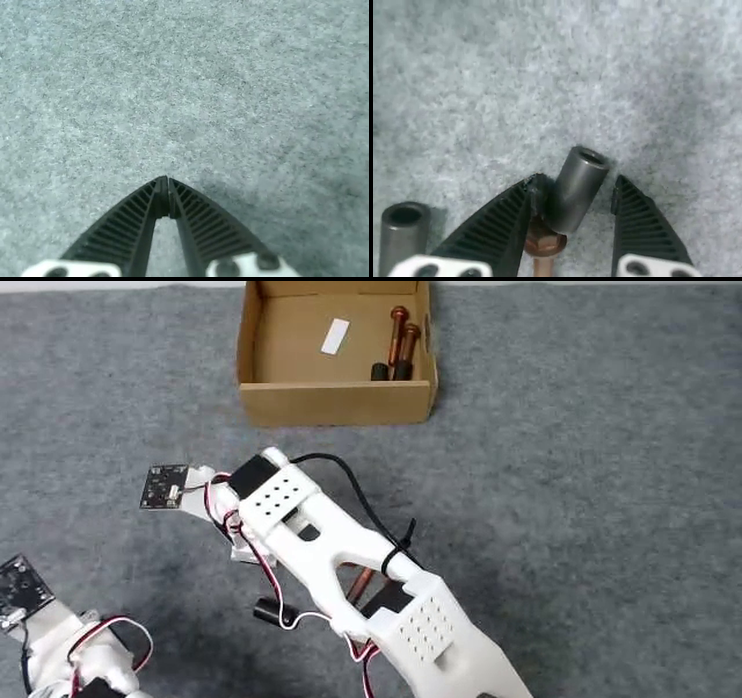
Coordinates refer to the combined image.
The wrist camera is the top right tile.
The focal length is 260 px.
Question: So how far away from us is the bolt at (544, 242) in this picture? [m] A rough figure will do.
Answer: 0.11 m

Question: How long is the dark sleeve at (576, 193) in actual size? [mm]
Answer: 38 mm

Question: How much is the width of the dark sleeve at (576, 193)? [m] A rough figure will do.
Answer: 0.02 m

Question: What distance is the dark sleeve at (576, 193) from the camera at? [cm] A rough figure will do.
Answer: 11 cm

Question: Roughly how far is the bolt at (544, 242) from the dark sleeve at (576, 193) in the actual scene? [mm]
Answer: 26 mm

